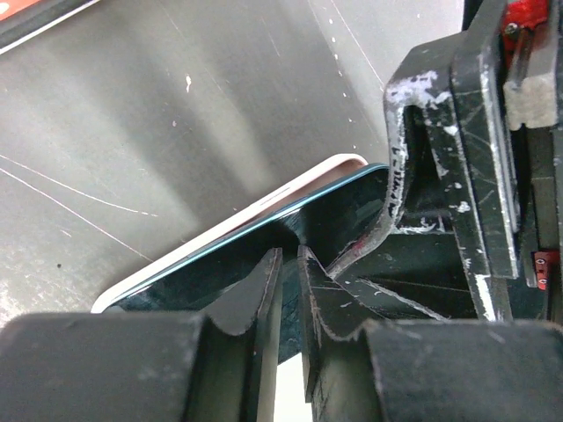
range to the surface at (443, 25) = 20.3 cm
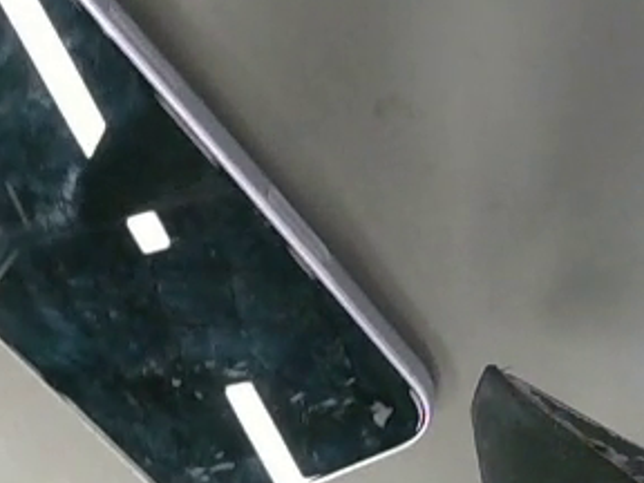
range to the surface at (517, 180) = 15.3 cm
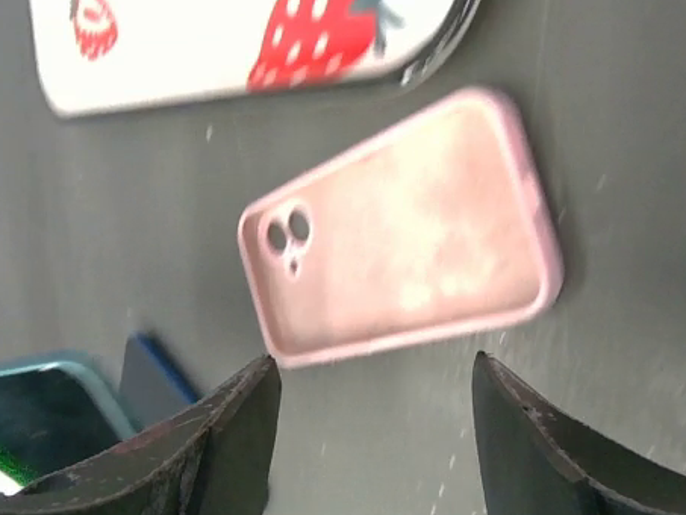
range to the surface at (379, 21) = 22.0 cm
